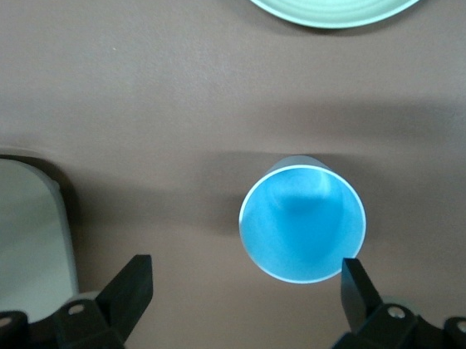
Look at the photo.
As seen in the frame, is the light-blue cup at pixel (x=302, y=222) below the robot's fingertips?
No
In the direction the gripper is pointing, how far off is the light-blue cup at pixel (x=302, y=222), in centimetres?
10.5 centimetres
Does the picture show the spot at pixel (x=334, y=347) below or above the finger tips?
Below
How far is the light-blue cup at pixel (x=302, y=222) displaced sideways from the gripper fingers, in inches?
Right 1.6 inches
